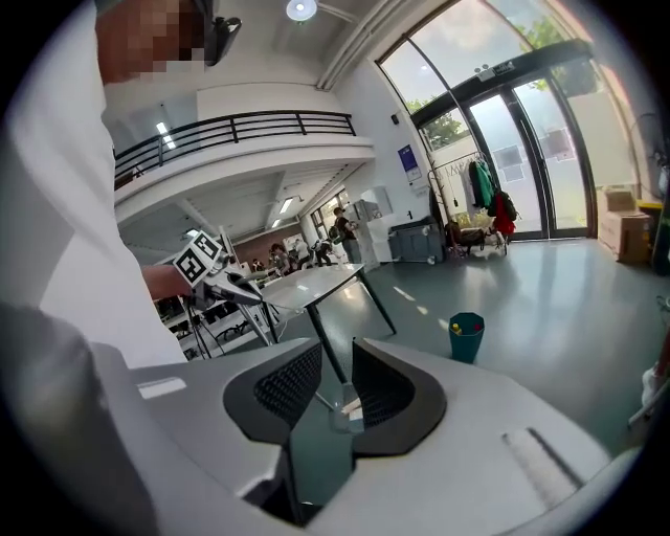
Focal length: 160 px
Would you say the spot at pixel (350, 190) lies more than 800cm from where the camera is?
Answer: no
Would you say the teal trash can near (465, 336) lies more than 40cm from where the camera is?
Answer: yes
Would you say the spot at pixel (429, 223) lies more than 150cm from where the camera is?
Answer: yes
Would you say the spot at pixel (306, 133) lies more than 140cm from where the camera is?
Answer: yes
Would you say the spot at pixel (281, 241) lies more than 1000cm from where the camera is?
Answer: no
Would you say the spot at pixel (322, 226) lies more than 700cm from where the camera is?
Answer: no
